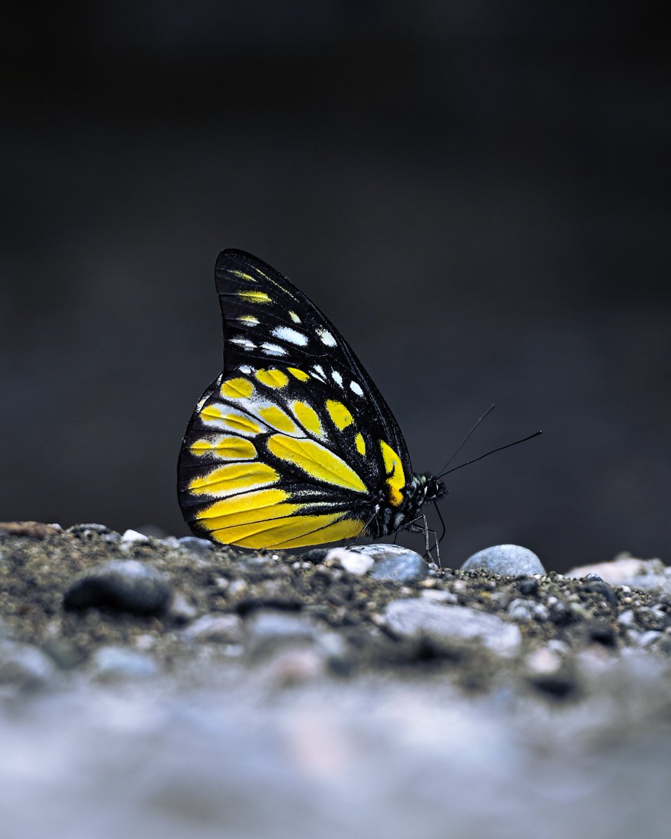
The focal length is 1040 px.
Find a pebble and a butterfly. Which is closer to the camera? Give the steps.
Pebble: pixel (451, 624), depth: about 11.5 cm
Butterfly: pixel (291, 428), depth: about 16.8 cm
Depths: 11.5 < 16.8
Closer to the camera: pebble
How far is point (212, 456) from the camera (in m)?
0.167
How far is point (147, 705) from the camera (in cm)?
9.9
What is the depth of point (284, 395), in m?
0.168
